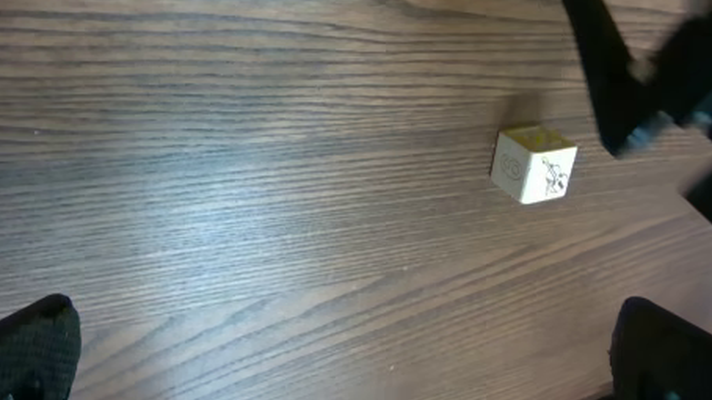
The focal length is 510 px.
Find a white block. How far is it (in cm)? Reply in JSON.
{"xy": [535, 152], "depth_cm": 25.5}
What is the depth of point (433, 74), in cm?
24.7
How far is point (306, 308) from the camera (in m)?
0.284
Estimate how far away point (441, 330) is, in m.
0.338
